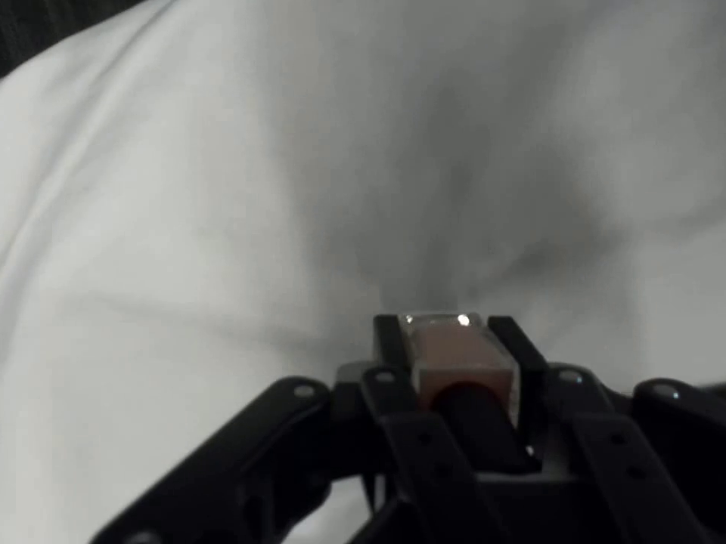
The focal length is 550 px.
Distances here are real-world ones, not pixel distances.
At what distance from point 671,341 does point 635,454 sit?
0.137 meters

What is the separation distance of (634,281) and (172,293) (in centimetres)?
17.8

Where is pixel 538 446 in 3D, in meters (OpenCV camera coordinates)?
(0.041, 0.041, 0.131)

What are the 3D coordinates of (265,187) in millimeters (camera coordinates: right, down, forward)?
(-38, -32, 212)

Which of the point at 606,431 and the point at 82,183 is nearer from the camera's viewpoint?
the point at 606,431

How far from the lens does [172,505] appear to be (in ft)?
0.281

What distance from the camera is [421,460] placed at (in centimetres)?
9.1

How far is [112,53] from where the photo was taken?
0.208 m

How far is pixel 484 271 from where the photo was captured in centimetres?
21.2

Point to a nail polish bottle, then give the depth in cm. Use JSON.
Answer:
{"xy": [455, 352], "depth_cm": 14.5}

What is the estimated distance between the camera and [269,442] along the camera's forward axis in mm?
102

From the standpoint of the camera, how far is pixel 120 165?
0.214m

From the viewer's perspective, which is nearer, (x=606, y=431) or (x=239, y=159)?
(x=606, y=431)

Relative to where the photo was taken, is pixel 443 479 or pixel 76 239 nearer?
pixel 443 479

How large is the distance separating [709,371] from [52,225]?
0.262 m

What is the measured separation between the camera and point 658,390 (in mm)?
122

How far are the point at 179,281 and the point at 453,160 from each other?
0.117m

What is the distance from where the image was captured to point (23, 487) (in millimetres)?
241
